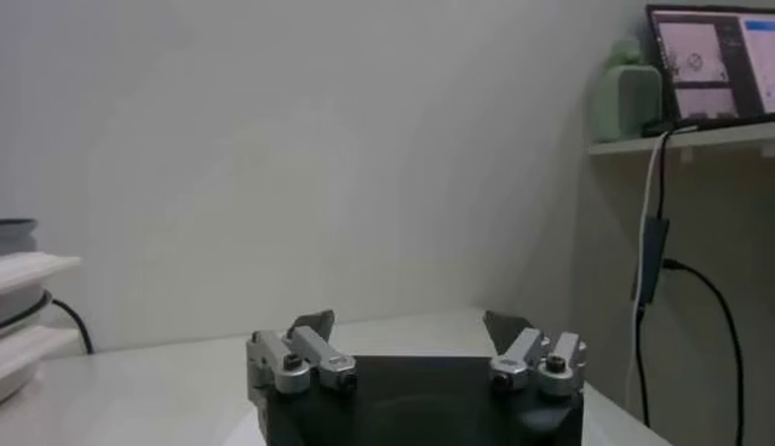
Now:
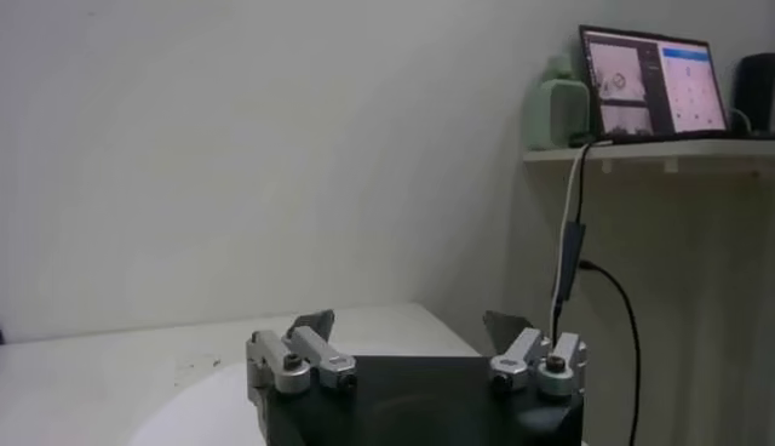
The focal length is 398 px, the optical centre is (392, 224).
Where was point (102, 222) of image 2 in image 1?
[174, 235]
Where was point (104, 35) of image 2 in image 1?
[172, 56]
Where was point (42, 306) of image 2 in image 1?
[125, 316]
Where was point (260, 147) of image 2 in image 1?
[320, 155]
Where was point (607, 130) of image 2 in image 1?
[683, 115]
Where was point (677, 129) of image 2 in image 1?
[767, 109]
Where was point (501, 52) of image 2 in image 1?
[561, 42]
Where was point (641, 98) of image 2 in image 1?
[721, 78]
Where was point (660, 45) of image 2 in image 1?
[741, 18]
